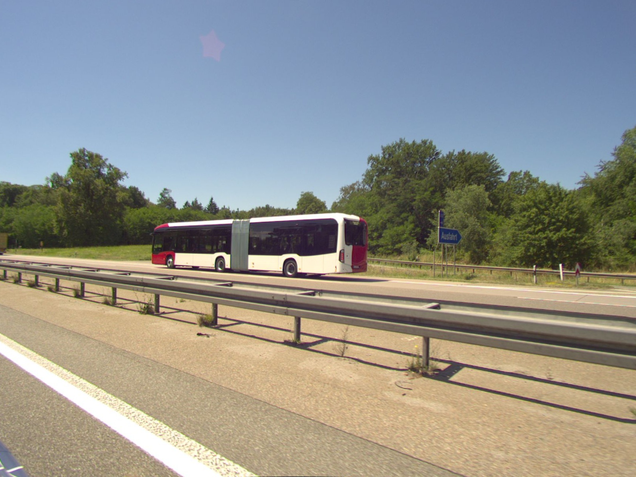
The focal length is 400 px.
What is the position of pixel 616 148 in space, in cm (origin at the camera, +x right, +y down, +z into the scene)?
(3822, -1121, 5295)

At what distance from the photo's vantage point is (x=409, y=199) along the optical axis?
251ft

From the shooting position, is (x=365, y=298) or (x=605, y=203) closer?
(x=365, y=298)

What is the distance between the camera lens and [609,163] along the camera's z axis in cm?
5416

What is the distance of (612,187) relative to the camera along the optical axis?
174 feet

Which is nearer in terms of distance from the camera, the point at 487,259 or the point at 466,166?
the point at 487,259

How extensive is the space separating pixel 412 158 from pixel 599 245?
42301 millimetres

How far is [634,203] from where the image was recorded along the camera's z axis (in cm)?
4737

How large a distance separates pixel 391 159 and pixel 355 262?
64.6 metres

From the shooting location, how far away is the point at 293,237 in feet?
79.7

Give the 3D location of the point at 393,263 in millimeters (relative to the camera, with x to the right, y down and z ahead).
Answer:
(3661, 1206, 19637)

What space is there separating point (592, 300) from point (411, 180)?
6135 cm

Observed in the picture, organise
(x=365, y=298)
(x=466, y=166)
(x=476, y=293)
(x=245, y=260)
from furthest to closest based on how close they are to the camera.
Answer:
(x=466, y=166) → (x=245, y=260) → (x=476, y=293) → (x=365, y=298)

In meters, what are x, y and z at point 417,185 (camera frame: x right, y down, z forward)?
(19.44, -10.11, 78.49)

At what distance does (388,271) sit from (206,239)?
1500 centimetres

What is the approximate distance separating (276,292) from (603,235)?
3742 cm

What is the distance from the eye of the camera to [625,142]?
6134 cm

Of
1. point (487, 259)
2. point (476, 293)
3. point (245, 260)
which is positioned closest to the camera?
point (476, 293)

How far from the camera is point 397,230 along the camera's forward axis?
20.2 meters

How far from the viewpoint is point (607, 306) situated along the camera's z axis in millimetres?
11693

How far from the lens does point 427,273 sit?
96.6ft

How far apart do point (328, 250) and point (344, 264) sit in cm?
192

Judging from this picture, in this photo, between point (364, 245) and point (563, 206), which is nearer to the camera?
point (364, 245)
